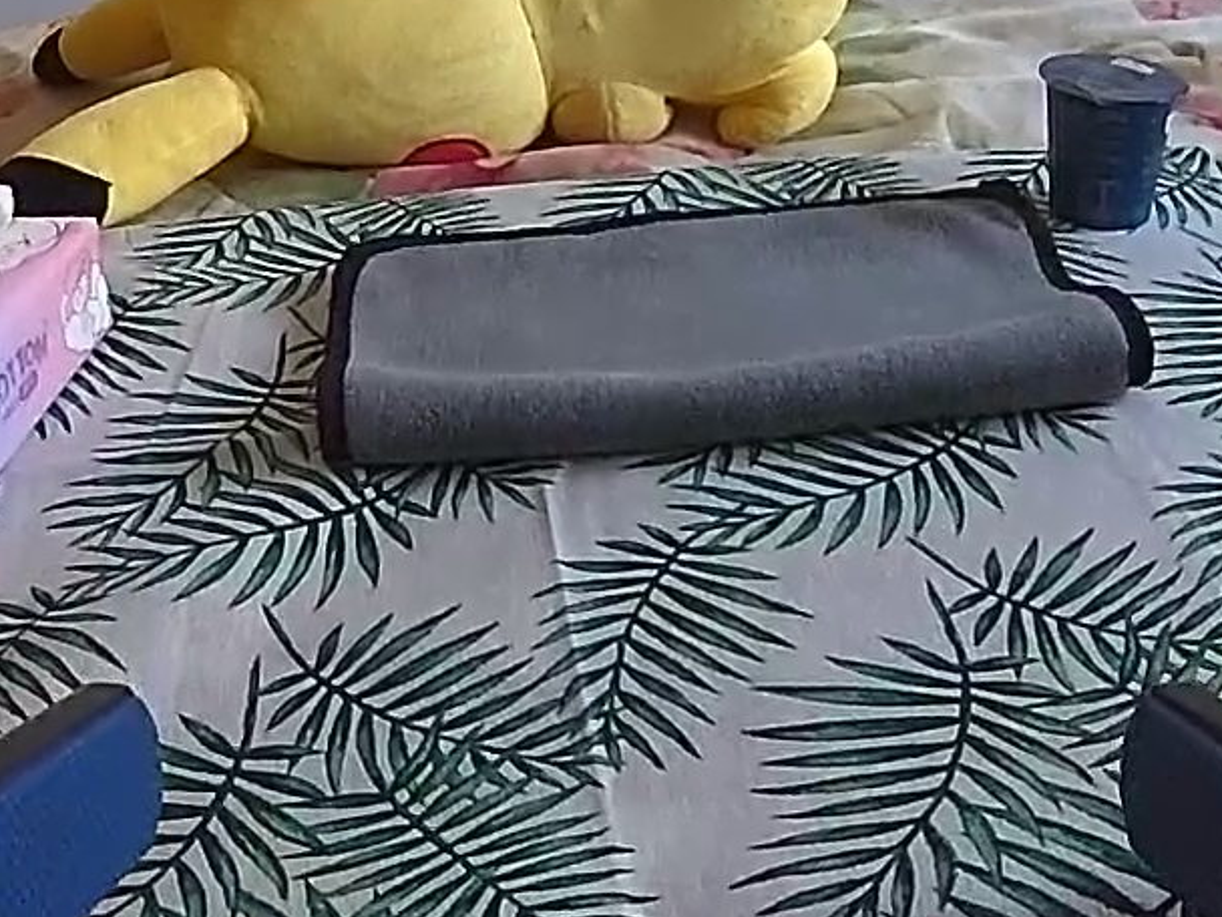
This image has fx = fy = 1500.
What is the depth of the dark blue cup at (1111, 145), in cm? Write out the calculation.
Real span ~ 7.9 cm
Endpoints: (1111, 55), (1111, 228)
Span in pixels = 228 - 55 = 173 px
Depth = focal length * real span / span in pixels = 1500 * 7.9 / 173 = 68.5 cm
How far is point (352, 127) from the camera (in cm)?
76.0
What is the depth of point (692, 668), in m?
0.406
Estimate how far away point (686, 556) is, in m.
0.452
